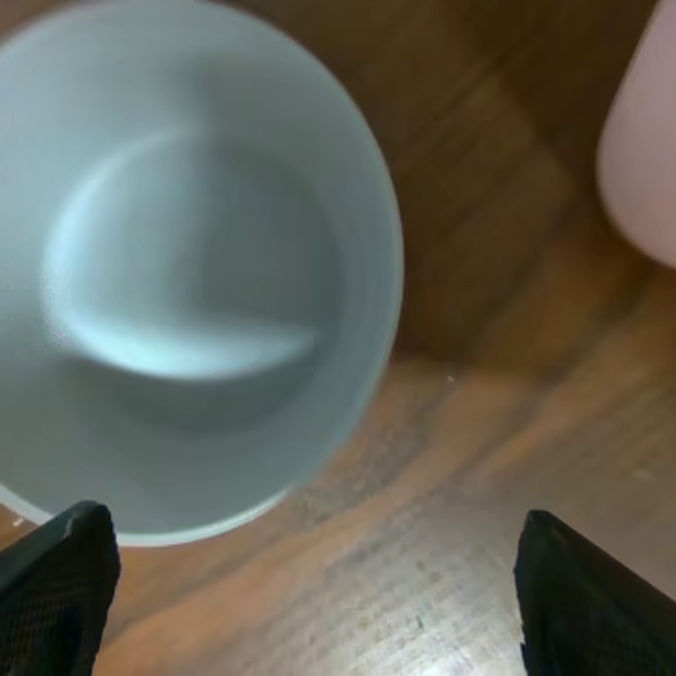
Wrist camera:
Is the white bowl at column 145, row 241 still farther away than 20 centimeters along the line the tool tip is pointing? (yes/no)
No.
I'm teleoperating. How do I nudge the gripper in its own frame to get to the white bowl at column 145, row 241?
4.8 centimeters to the left, 2.2 centimeters up, 10.2 centimeters forward.
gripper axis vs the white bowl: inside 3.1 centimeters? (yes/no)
No.
